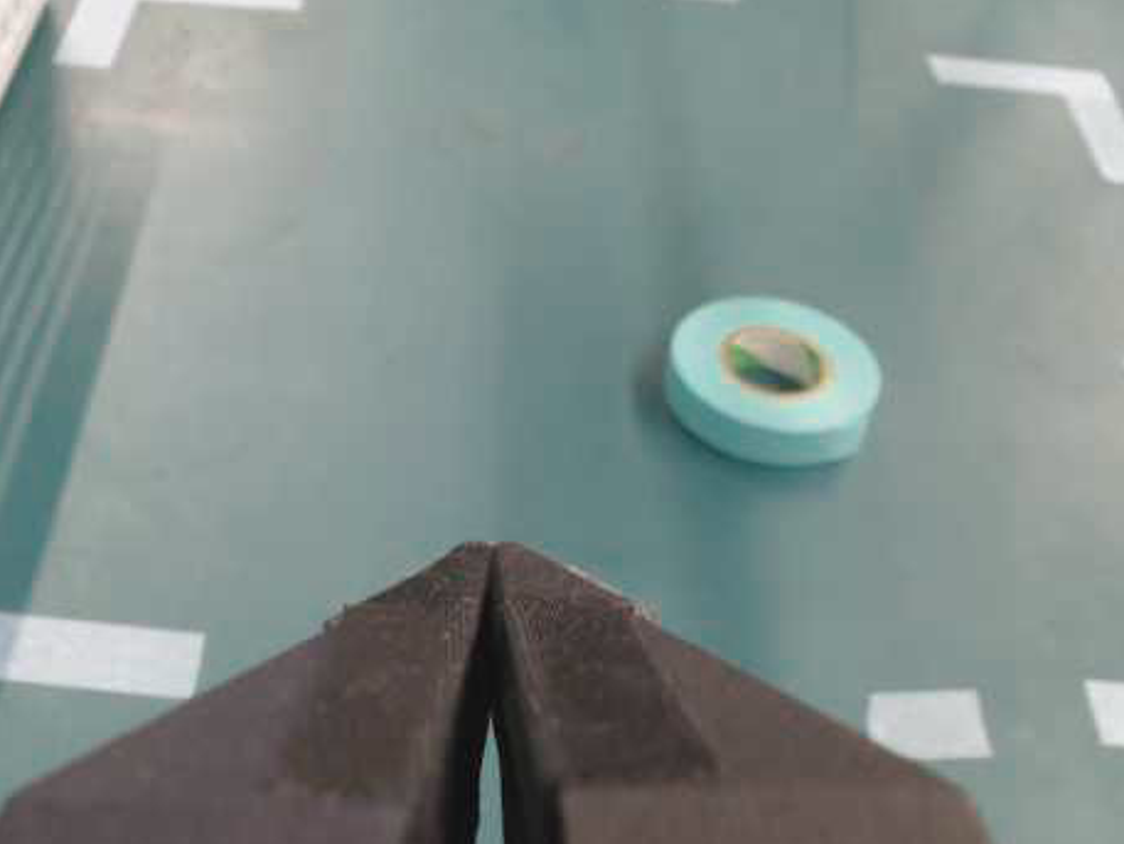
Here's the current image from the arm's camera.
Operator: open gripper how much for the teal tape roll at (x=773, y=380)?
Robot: Close to 5.4cm.
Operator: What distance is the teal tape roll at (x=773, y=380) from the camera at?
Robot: It's roughly 42.2cm from the lens.
